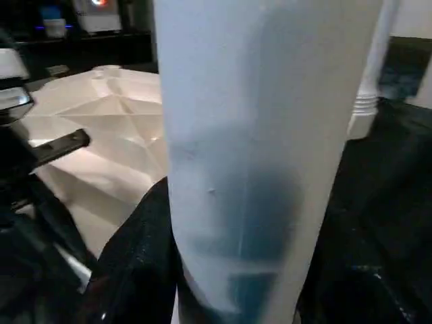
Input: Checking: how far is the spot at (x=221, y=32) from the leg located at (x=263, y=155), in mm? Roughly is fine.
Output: 23
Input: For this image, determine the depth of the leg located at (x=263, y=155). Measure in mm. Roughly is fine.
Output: 51
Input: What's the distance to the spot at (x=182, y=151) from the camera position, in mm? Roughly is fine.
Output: 57
